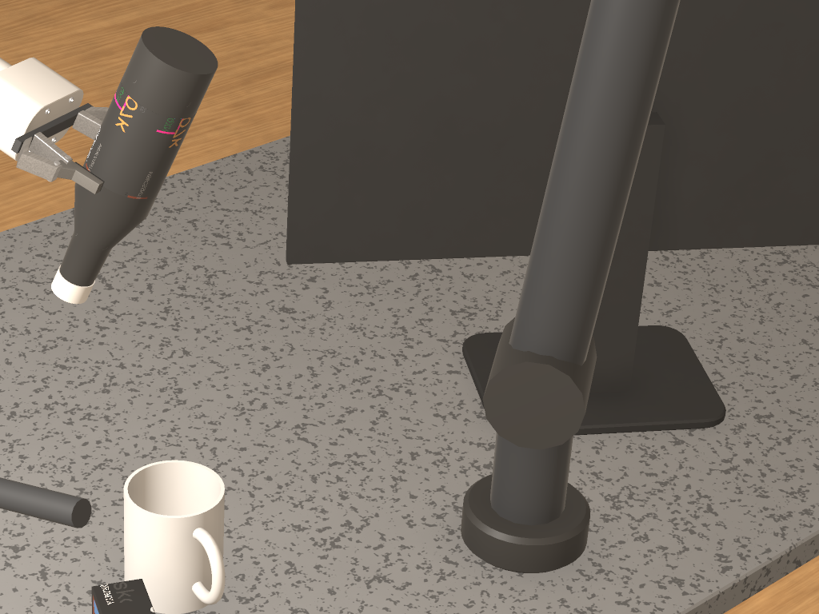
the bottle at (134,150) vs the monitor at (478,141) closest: The bottle
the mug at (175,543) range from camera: 1.63 meters
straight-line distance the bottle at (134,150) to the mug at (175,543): 0.30 meters
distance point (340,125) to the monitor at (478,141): 0.12 meters
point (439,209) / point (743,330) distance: 0.39 meters
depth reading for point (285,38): 4.36 meters
